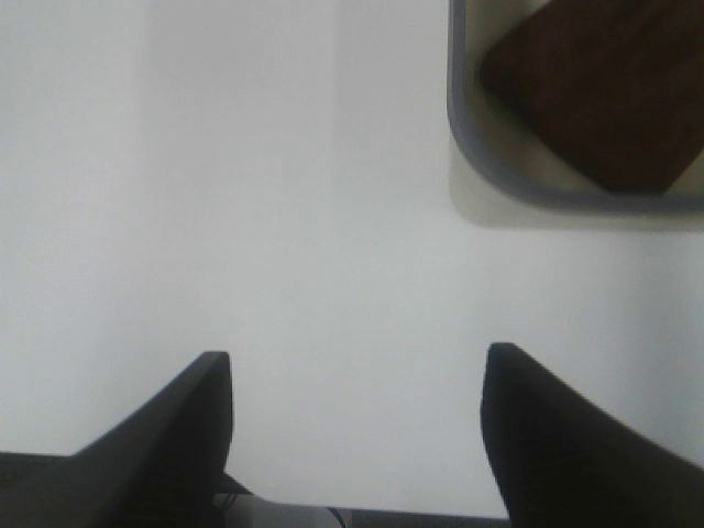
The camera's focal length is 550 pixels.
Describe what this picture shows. Two dark gripper fingers are over a plain white surface, with part of a grey-rimmed container holding a dark brown item in the upper right corner.
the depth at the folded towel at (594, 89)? 15.6 inches
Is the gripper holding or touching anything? No, there is nothing between the gripper's fingers.
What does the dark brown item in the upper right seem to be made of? It looks like it is made of fabric.
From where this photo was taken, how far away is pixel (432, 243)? 16.5 inches
